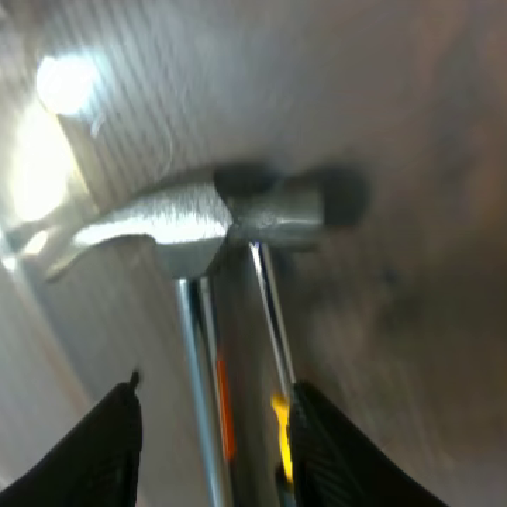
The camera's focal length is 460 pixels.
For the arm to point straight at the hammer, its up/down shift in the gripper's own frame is 3.3 centimeters up.
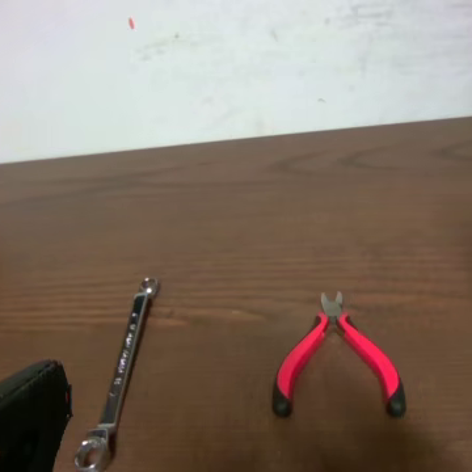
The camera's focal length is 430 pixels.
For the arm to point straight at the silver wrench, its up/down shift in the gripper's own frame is 15.3 centimeters down.
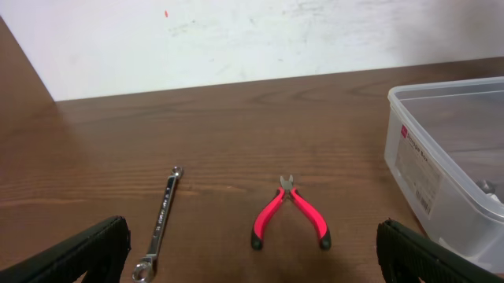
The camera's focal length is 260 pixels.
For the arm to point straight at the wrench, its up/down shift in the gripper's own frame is 15.3 centimeters down.
